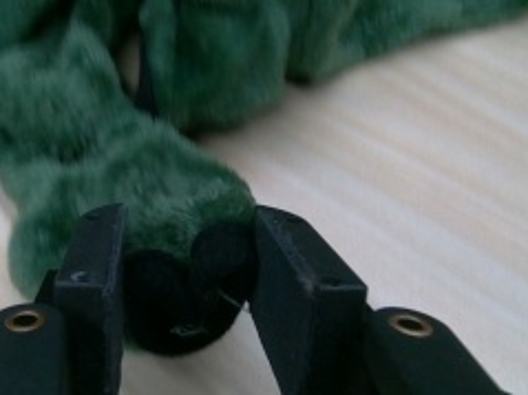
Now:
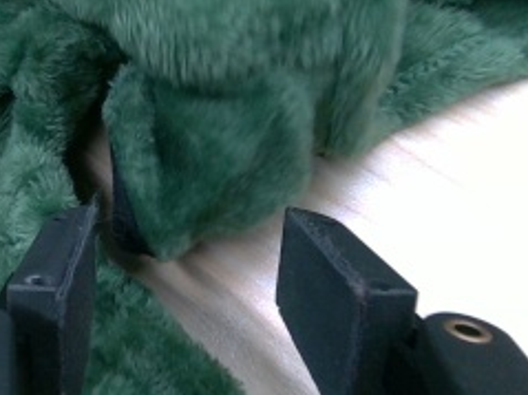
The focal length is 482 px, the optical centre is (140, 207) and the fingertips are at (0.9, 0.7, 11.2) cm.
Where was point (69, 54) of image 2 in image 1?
out of view
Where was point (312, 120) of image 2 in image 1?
[289, 38]
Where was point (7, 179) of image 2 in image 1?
[66, 61]
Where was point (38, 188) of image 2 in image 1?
[89, 63]
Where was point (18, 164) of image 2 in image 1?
[76, 49]
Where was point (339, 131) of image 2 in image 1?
[308, 51]
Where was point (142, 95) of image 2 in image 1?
[170, 5]
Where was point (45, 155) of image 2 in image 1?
[96, 43]
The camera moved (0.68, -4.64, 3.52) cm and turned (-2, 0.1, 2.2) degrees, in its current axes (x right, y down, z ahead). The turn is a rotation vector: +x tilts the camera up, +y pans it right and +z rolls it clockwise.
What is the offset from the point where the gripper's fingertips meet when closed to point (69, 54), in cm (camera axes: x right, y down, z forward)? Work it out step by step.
In image 1: out of view, so can't triangulate
Depth by eye ≈ 12.4 cm
Right of the camera = (x - centre x) · depth / focal length = (69 - 140) · 12.4 / 482 = -1.8 cm
Down from the camera = (y - centre y) · depth / focal length = (54 - 207) · 12.4 / 482 = -3.9 cm
Offset = (right, down, depth) - fingertips = (-1.8, -3.9, 12.4) - (0.9, 0.7, 11.2) = (-2.7, -4.6, 1.2) cm
Between the fingers? no
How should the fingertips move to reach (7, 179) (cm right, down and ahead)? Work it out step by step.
In image 1: (66, 61)
Lens distortion: small
Corrected for the turn = (66, 61) rotated by (2, -0.1, -2.2) degrees = (58, 45)
Parallax in y = 45 - 179 = -134 px
Pixels from centre = 45 - 207 = -162 px
Depth = (focal length · move down - pixels from centre · move ahead) / parallax = (482 · (-4.64) - (-162) · 3.52) / (-134) = (-2236.48 - (-570.24)) / (-134) = -1666.24 / (-134) = 12.4 cm
Right of the camera = (x - centre x) · depth / focal length = (7 - 140) · 12.4 / 482 = -3.4 cm
Down from the camera = (y - centre y) · depth / focal length = (179 - 207) · 12.4 / 482 = -0.7 cm
Offset = (right, down, depth) - fingertips = (-3.4, -0.7, 12.4) - (0.9, 0.7, 11.2) = (-4.3, -1.4, 1.2) cm
Between the fingers? no
